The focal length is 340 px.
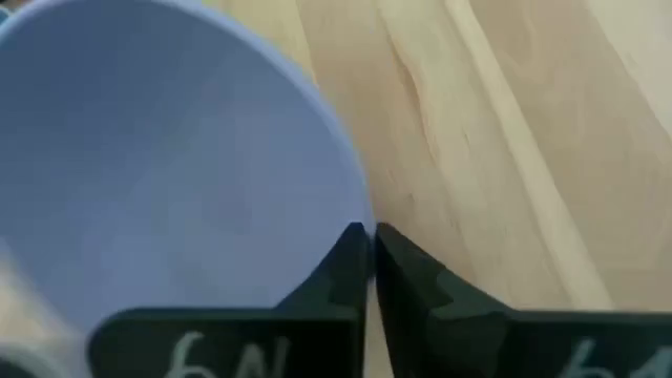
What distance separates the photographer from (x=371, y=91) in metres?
0.194

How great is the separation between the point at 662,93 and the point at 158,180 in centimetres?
22.1

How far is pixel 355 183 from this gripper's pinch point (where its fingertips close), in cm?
2.1

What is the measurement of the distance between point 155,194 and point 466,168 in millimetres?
143

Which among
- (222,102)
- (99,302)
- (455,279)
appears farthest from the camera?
(99,302)

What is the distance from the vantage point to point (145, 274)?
0.147 metres

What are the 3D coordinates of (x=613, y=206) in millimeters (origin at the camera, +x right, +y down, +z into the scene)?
(120, 8, 144)

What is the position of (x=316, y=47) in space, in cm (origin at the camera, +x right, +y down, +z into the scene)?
(-1.1, -8.9, 21.4)

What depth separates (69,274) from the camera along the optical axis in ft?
0.463

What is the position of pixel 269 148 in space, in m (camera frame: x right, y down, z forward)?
(-0.024, -0.015, 0.126)

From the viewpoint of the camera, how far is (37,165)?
0.130 meters

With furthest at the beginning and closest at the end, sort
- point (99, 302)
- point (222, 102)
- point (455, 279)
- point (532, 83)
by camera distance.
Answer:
point (532, 83) > point (99, 302) > point (222, 102) > point (455, 279)

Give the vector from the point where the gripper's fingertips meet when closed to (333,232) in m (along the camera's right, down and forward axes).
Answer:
(-0.011, -0.002, 0.016)

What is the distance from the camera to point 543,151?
0.520ft

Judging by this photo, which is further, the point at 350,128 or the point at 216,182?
the point at 350,128

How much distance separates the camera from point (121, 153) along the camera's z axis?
0.137 metres

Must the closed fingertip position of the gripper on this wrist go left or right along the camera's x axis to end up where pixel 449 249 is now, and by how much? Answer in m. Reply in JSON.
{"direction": "right", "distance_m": 0.044}

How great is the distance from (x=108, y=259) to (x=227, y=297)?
5.3cm

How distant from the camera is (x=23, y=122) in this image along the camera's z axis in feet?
0.405

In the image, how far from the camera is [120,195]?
142mm

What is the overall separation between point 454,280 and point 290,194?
0.074m

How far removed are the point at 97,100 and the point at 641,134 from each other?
8.83 inches

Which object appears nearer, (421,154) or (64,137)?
(64,137)

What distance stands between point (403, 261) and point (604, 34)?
168 mm

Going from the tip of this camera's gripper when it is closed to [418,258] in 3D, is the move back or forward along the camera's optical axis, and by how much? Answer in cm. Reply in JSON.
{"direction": "back", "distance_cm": 2.9}

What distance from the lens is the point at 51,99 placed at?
123mm

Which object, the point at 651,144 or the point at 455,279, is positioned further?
the point at 651,144
